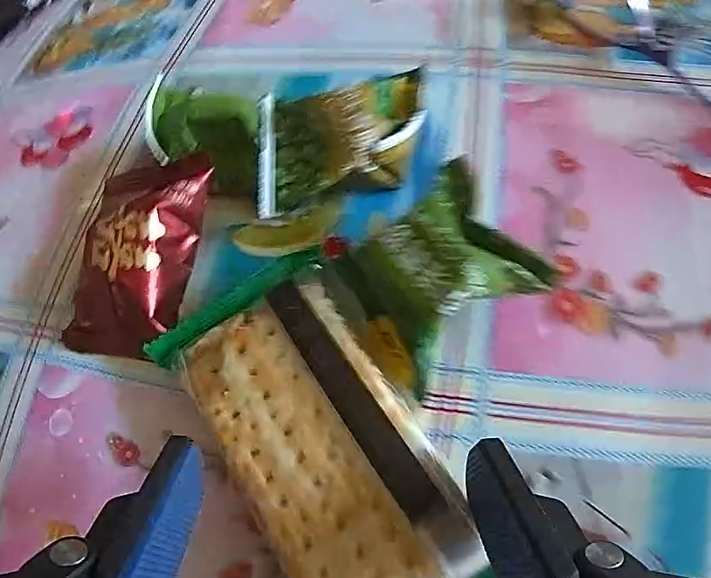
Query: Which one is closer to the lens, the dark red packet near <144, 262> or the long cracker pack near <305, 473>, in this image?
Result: the long cracker pack
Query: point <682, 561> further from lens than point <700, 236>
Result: no
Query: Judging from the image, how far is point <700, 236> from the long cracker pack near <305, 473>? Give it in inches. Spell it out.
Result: six inches
